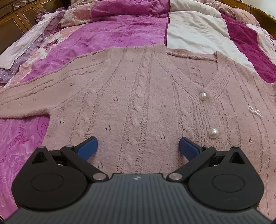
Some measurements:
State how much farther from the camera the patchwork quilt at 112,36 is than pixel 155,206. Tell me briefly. Subtracting the depth of pixel 155,206 from that of the patchwork quilt at 112,36 gives 32.8 cm.
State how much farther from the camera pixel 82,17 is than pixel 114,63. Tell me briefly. Subtracting the depth of pixel 114,63 from that of pixel 82,17 gives 26.2 cm.
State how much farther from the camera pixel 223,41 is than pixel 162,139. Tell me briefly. Subtracting the depth of pixel 162,139 from that of pixel 223,41 gives 17.6 cm.
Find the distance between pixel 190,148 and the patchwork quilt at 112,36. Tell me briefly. Straight-line distance, pixel 190,148 to the patchwork quilt at 112,36: 40.0 cm.
